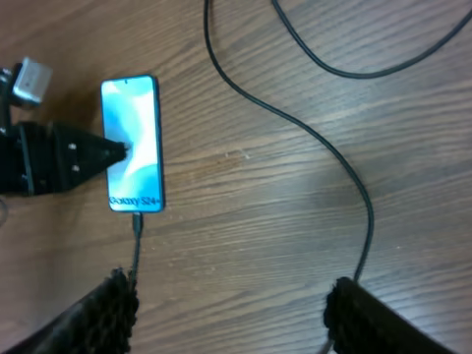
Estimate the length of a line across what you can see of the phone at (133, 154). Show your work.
True size: about 15.5 cm
Endpoints: (128, 78), (137, 211)
Apparent size = sqrt((137 - 128)^2 + (211 - 78)^2) = 133 px
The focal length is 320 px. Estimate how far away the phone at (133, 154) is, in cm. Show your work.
Distance = focal length * true size / apparent size = 320 * 15.5 / 133 = 37.3 cm
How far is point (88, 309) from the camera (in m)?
0.069
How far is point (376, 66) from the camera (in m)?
0.297
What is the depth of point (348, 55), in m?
0.303
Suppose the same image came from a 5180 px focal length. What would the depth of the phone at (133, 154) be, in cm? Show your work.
Distance = focal length * true size / apparent size = 5180 * 15.5 / 133 = 603.7 cm
